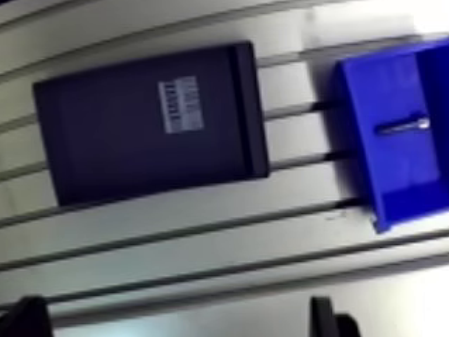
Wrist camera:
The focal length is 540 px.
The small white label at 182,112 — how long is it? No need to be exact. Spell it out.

five centimetres

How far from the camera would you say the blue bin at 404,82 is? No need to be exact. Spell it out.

forty-eight centimetres

